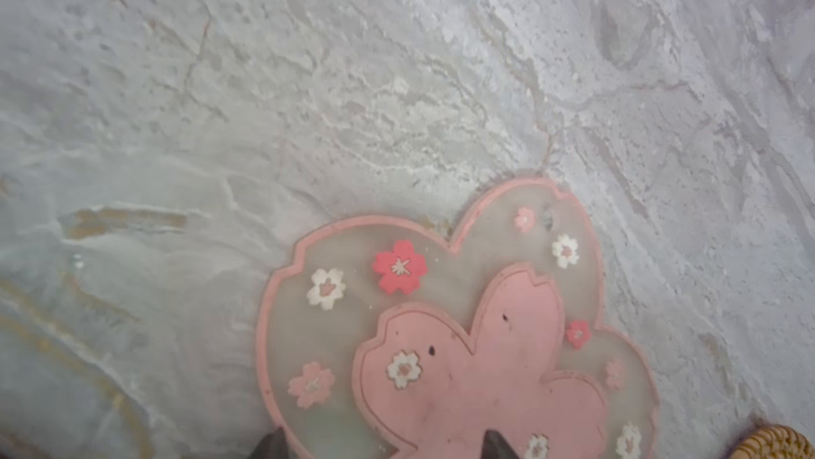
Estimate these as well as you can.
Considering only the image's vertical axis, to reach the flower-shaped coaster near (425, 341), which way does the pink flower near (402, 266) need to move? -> down
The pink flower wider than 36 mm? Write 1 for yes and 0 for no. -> 0
